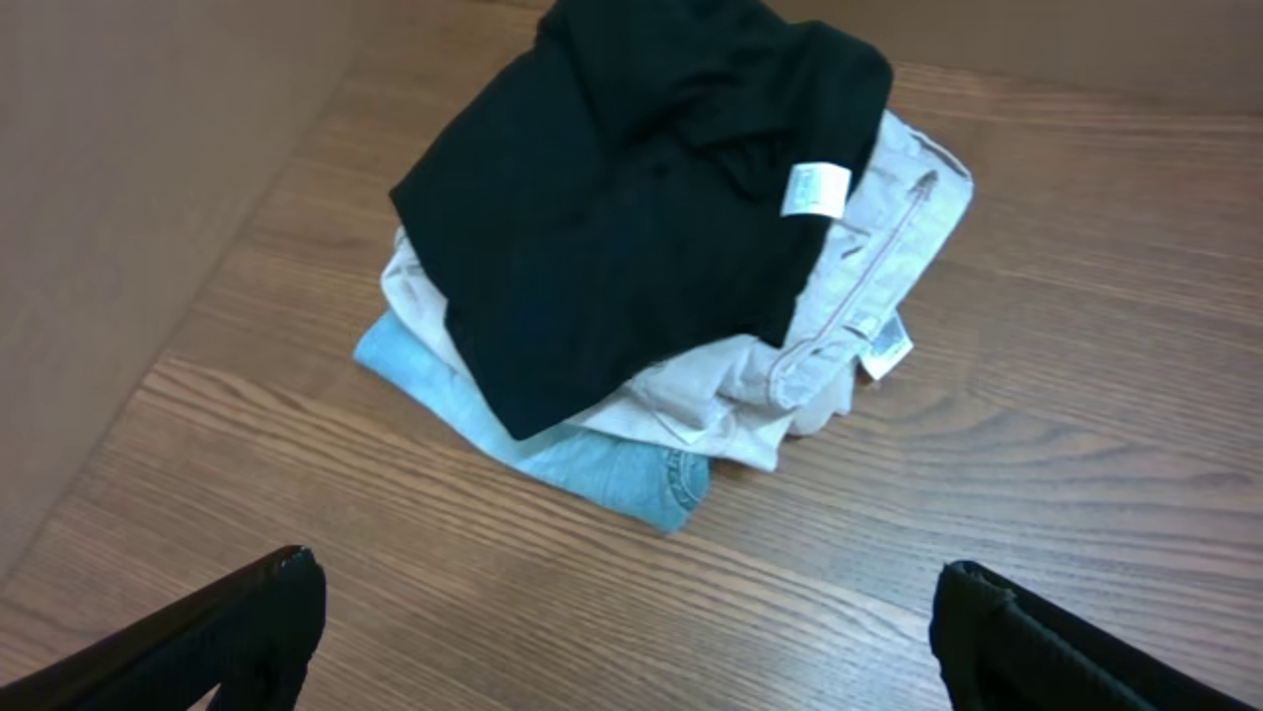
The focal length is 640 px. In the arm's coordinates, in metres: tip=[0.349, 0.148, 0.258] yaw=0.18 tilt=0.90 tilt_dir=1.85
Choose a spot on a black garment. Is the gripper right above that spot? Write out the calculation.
Black garment: pixel (612, 249)
Spot straight below the gripper: (689, 638)
Offset right in the image ≈ -0.028 m
Offset up in the image ≈ 0.169 m
Image right, in the arm's axes = (cos(yaw), sin(yaw)) = (cos(0.18), sin(0.18)) = (0.984, 0.179)
Image up, in the arm's axes = (-sin(yaw), cos(yaw)) = (-0.179, 0.984)
Move = offset right · image right + offset up · image up = -0.028 · (0.984, 0.179) + 0.169 · (-0.179, 0.984) = (-0.058, 0.161) m
Goal = tip + move = (0.349, 0.148) + (-0.058, 0.161) = (0.291, 0.309) m
Length of the move = √((-0.058)² + 0.161²) = 0.171 m
Lined up (within 0.02 m)? 0.171 ≥ 0.02, so no
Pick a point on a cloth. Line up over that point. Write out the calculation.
Cloth: pixel (646, 480)
Spot straight below the gripper: (689, 638)
Offset right in the image ≈ -0.018 m
Offset up in the image ≈ 0.072 m
Image right, in the arm's axes = (cos(yaw), sin(yaw)) = (cos(0.18), sin(0.18)) = (0.984, 0.179)
Image up, in the arm's axes = (-sin(yaw), cos(yaw)) = (-0.179, 0.984)
Move = offset right · image right + offset up · image up = -0.018 · (0.984, 0.179) + 0.072 · (-0.179, 0.984) = (-0.031, 0.068) m
Goal = tip + move = (0.349, 0.148) + (-0.031, 0.068) = (0.318, 0.216) m
Length of the move = √((-0.031)² + 0.068²) = 0.075 m
Lined up to begin with (within 0.02 m)? 0.075 ≥ 0.02, so no
